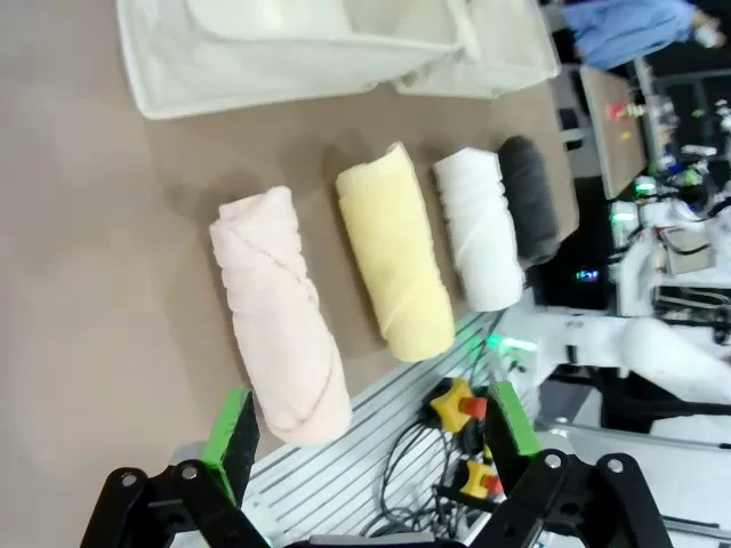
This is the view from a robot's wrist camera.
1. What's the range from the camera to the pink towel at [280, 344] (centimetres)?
roughly 30.8 cm
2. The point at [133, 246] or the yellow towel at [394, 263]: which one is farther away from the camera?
the yellow towel at [394, 263]
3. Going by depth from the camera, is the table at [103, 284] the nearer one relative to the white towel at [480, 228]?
yes
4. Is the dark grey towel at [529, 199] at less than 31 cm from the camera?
no
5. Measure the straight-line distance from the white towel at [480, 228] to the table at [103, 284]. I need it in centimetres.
roughly 41.7 cm
